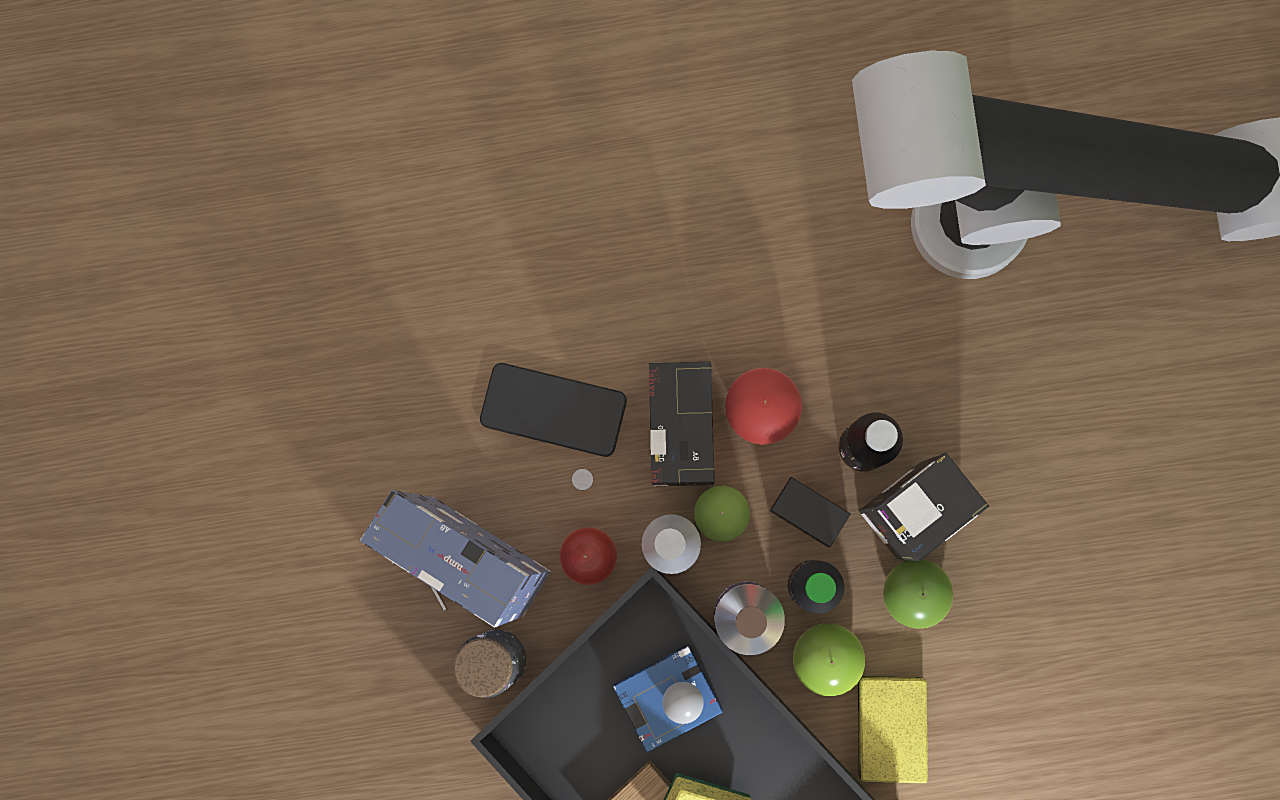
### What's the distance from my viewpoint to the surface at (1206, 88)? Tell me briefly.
Measured from the camera, the surface at (1206, 88) is 5.1ft away.

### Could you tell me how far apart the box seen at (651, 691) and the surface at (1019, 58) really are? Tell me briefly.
The 3D distance between the box seen at (651, 691) and the surface at (1019, 58) comes to 2.7ft.

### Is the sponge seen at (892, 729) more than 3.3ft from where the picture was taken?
yes

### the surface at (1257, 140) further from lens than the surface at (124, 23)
no

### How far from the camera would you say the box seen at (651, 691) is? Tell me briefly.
In this image, the depth of the box seen at (651, 691) is roughly 4.8ft.

